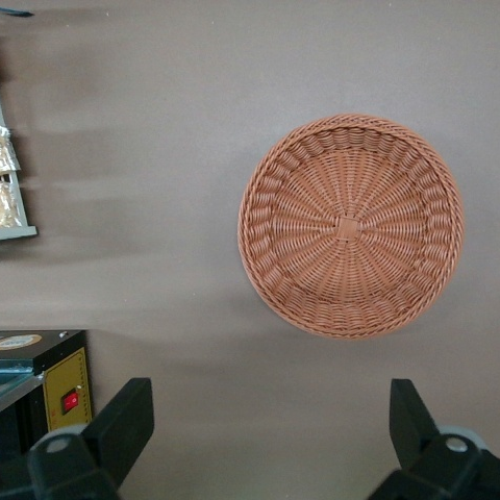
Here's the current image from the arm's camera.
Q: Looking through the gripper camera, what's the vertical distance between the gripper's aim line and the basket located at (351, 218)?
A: Offset is 0.036 m up.
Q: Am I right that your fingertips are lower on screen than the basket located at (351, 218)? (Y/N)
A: Y.
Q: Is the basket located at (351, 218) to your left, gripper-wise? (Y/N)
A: N
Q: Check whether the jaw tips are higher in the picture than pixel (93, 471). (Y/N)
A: Y.
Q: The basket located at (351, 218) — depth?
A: The camera is 0.567 m from the basket located at (351, 218).
